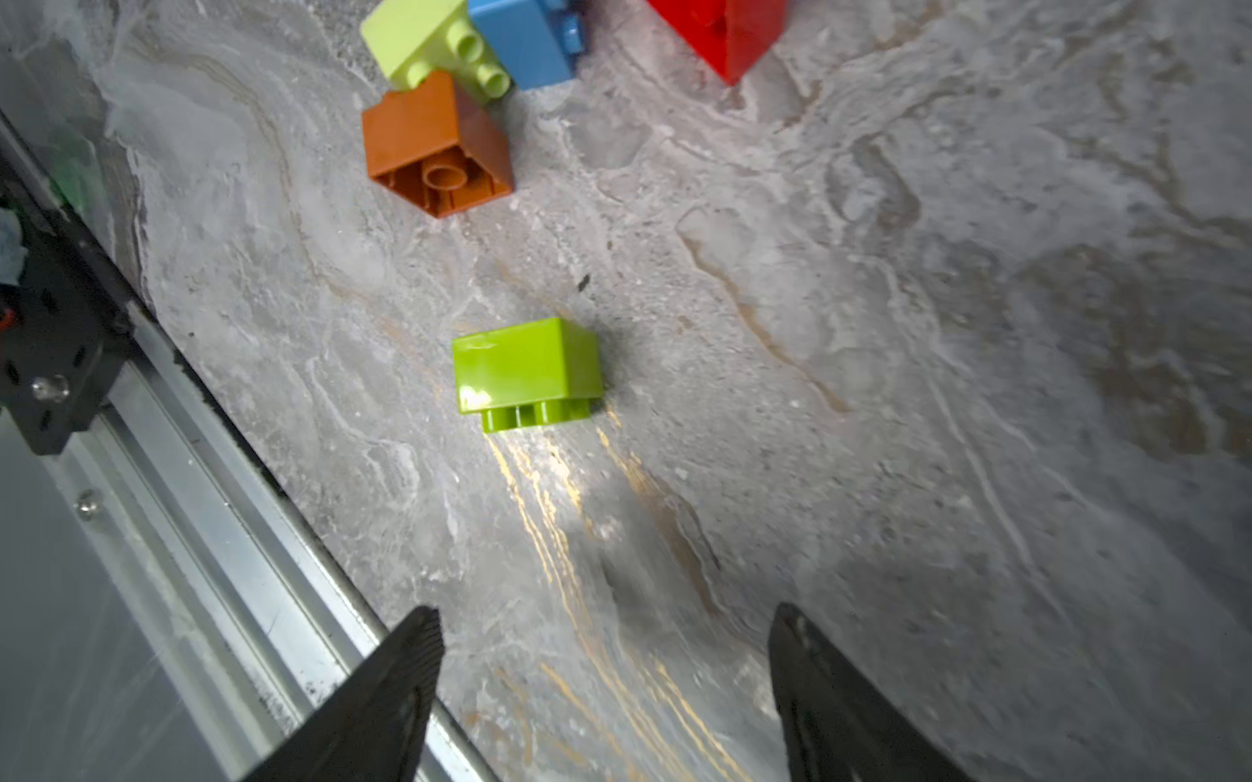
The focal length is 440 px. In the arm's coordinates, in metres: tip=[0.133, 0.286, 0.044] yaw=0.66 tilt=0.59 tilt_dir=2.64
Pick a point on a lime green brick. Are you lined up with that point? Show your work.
Lime green brick: pixel (419, 36)
Where the gripper would land: (641, 575)
Error right in the picture ≈ -0.056 m
Error up in the picture ≈ 0.143 m
Picture right, in the arm's axes = (cos(yaw), sin(yaw)) = (cos(0.66), sin(0.66)) = (0.790, 0.613)
Picture up, in the arm's axes = (-sin(yaw), cos(yaw)) = (-0.613, 0.790)
Move = error right × picture right + error up × picture up = -0.056 × (0.790, 0.613) + 0.143 × (-0.613, 0.790) = (-0.132, 0.079) m
Goal = tip + move = (0.133, 0.286) + (-0.132, 0.079) = (0.001, 0.365) m
Length of the move = √((-0.132)² + 0.079²) = 0.154 m
Lined up (within 0.02 m)? 0.154 ≥ 0.02, so no
